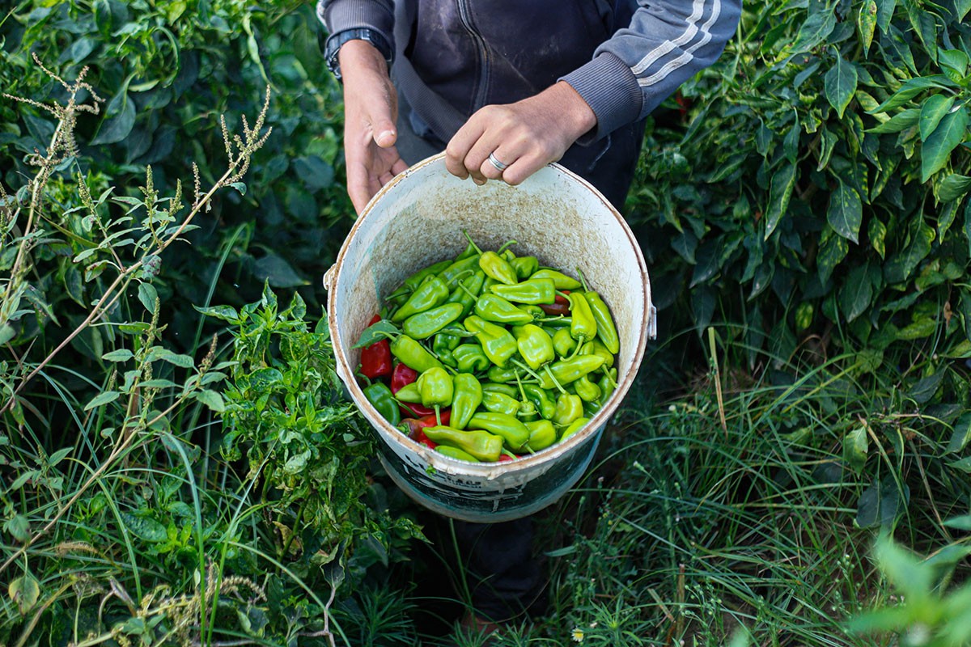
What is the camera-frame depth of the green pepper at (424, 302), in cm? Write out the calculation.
Opposite edges: (437, 277), (397, 322)
True span parallel to the image plane ≈ 17.3 cm
Span in the image = √((437 − 397)² + (322 − 277)²) = 60 px
Focal length ≈ 790 px
Depth = focal length × true span ÷ span in the image = 790 × 17.3 ÷ 60 = 227.8 cm
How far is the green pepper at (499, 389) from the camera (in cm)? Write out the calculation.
Opposite edges: (482, 386), (518, 392)
True span parallel to the image plane ≈ 10.3 cm
Span in the image = √((518 − 482)² + (392 − 386)²) = 36 px
Depth = focal length × true span ÷ span in the image = 790 × 10.3 ÷ 36 = 226.0 cm
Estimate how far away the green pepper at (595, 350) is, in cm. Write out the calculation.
Opposite edges: (582, 345), (614, 359)
True span parallel to the image plane ≈ 9.7 cm
Span in the image = √((614 − 582)² + (359 − 345)²) = 35 px
Depth = focal length × true span ÷ span in the image = 790 × 9.7 ÷ 35 = 218.9 cm
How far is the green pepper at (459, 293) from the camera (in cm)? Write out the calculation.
Opposite edges: (484, 275), (462, 313)
True span parallel to the image plane ≈ 13.1 cm
Span in the image = √((484 − 462)² + (313 − 275)²) = 44 px
Depth = focal length × true span ÷ span in the image = 790 × 13.1 ÷ 44 = 235.2 cm
